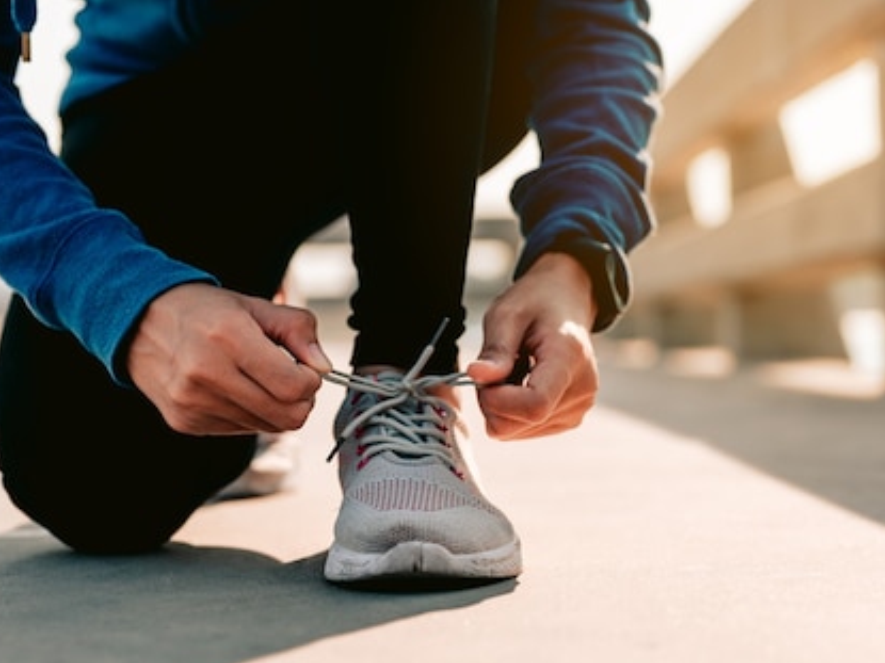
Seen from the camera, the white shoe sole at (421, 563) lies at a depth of 102.4 centimeters.
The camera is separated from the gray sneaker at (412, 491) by 105.3 centimeters.
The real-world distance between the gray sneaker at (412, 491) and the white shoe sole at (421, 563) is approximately 4.5 centimeters.
